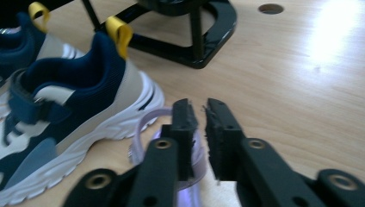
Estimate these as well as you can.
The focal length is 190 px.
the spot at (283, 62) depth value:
0.27 m.
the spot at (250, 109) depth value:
0.23 m.
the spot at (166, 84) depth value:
0.28 m.
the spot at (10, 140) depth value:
0.17 m.
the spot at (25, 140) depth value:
0.17 m.
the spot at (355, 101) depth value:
0.22 m.
